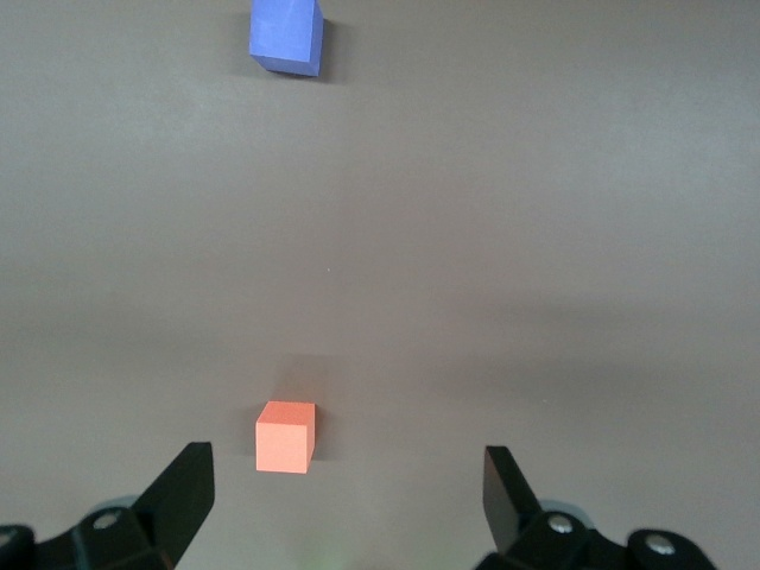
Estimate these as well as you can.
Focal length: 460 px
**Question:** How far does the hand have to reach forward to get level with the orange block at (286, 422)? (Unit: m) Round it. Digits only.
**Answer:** 0.36

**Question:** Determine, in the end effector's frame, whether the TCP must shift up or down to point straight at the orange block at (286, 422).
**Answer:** down

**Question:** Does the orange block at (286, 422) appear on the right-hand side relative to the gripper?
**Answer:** no

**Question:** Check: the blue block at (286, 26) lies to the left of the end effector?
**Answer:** yes

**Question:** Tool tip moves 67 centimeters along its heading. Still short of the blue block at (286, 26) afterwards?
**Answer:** no

